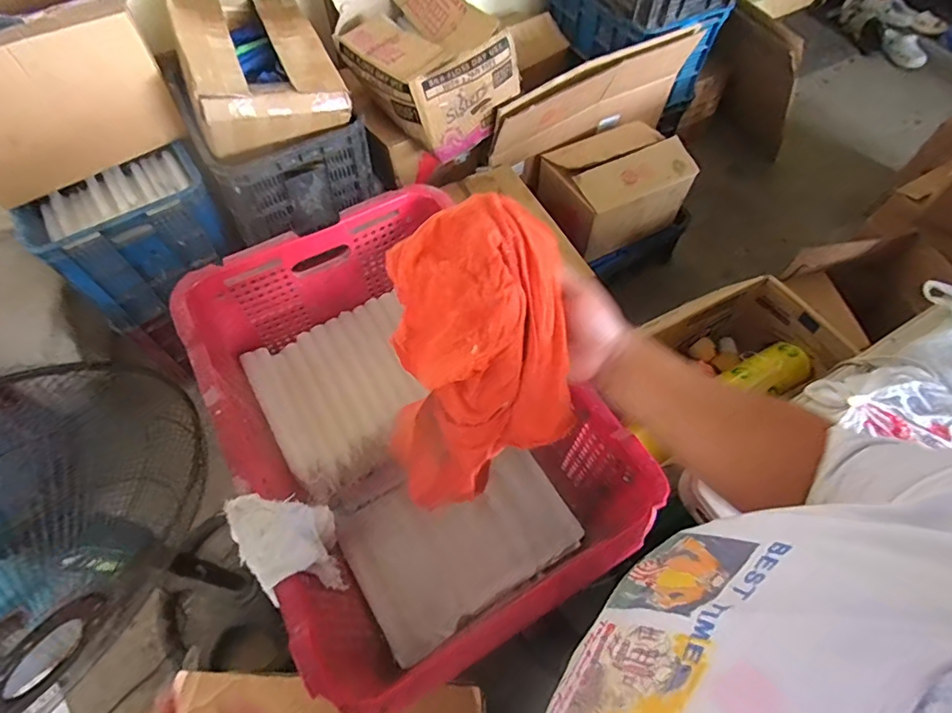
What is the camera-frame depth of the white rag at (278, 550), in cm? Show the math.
Edges: (248, 494), (278, 607)
True size across the line of sight ~ 11.6 cm
Apparent size = sqrt((278 - 248)**2 + (607 - 494)**2) = 117 px
Focal length ~ 510 px
Distance = focal length * true size / apparent size = 510 * 11.6 / 117 = 50.6 cm
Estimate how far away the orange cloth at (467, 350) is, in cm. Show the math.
Edges: (471, 196), (485, 486)
True size across the line of sight ~ 24.7 cm
Apparent size = sqrt((485 - 471)**2 + (486 - 196)**2) = 290 px
Distance = focal length * true size / apparent size = 510 * 24.7 / 290 = 43.4 cm
